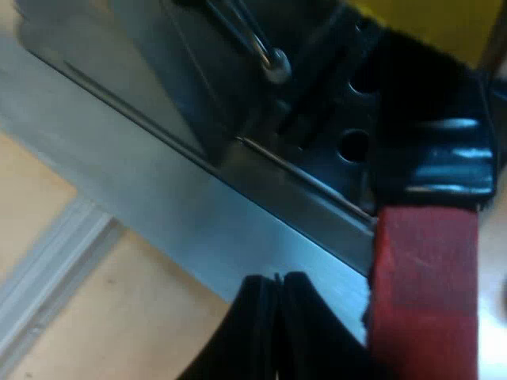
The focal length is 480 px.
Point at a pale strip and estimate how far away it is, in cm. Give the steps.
Pixel: (47, 268)
Opposite edges: (16, 265), (65, 305)
Size in pixels = sqrt((65 - 16)**2 + (305 - 265)**2) = 63 px
Actual size ~ 3.8 cm
Distance = focal length * actual size / size in pixels = 480 * 3.8 / 63 = 29.0 cm
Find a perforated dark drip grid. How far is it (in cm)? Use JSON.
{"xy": [352, 146], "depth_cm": 25.0}
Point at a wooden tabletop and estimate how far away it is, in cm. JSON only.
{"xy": [135, 317], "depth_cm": 29.7}
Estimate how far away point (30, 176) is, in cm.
33.5
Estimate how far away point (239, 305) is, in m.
0.097
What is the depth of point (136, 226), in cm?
26.3
